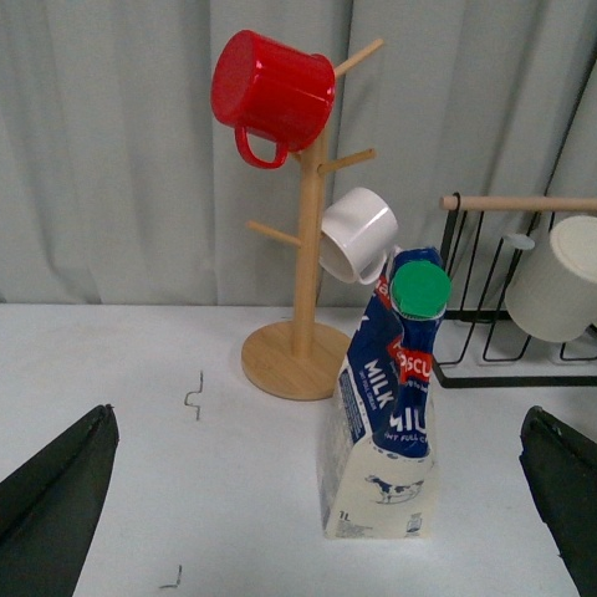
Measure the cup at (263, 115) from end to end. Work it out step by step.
True size ≈ 8.4 cm
Edge pixels: (248, 162), (287, 46)
Size in pixels = sqrt((287 - 248)^2 + (162 - 46)^2) = 122 px
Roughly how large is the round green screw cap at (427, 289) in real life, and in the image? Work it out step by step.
True size ≈ 3.1 cm
Edge pixels: (391, 289), (450, 289)
Size in pixels = 450 - 391 = 59 px
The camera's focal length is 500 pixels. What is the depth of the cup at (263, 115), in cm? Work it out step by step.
Distance = focal length * true size / size in pixels = 500 * 8.4 / 122 = 34.4 cm
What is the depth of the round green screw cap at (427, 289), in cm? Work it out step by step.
Distance = focal length * true size / size in pixels = 500 * 3.1 / 59 = 26.3 cm
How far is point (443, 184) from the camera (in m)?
0.532
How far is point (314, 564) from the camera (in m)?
0.342
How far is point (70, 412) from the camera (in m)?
0.464
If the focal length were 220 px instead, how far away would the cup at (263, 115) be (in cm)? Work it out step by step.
Distance = focal length * true size / size in pixels = 220 * 8.4 / 122 = 15.1 cm
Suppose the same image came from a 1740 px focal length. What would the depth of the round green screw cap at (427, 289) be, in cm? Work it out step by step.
Distance = focal length * true size / size in pixels = 1740 * 3.1 / 59 = 91.4 cm
